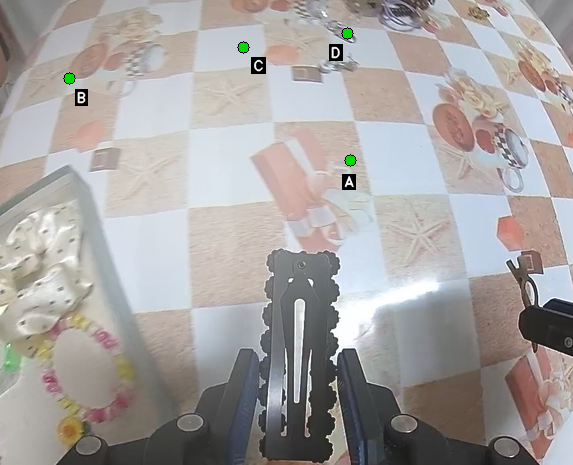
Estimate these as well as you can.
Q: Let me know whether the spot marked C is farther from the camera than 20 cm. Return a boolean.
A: True
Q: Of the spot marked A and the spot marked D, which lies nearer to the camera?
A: The spot marked A.
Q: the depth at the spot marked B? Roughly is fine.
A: 26 cm.
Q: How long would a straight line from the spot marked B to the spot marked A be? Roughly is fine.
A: 28 cm.
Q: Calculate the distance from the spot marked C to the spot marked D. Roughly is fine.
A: 10 cm.
